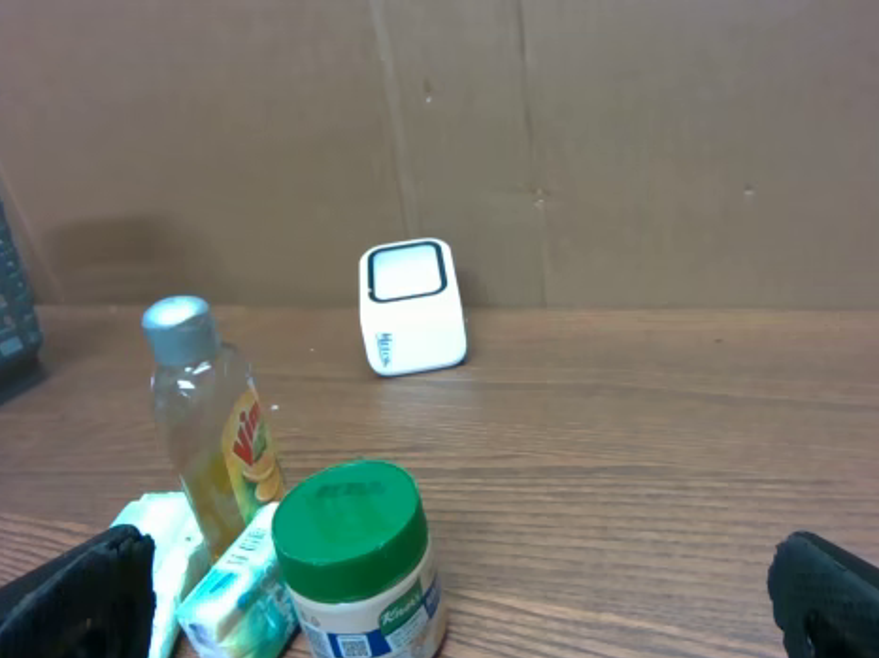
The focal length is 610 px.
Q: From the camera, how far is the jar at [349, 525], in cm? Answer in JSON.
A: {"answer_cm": 26.0}
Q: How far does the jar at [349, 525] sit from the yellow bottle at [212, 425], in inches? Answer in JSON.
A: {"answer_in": 3.9}
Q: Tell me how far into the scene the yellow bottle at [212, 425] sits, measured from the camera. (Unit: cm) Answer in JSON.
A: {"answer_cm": 30.7}
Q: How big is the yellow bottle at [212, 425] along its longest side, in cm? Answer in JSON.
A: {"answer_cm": 12.5}
